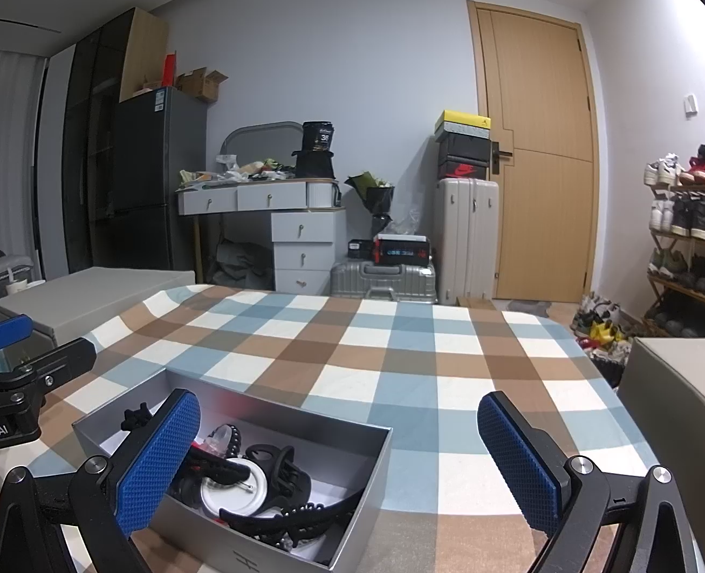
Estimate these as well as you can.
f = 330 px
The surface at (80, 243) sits 79 inches from the camera.
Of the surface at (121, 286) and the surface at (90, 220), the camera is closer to the surface at (121, 286).
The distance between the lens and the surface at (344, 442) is 7 inches.
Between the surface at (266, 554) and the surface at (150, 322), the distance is 19 inches.
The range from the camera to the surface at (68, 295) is 18 inches.
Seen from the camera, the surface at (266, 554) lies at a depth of 4 inches.
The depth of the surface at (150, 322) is 19 inches.
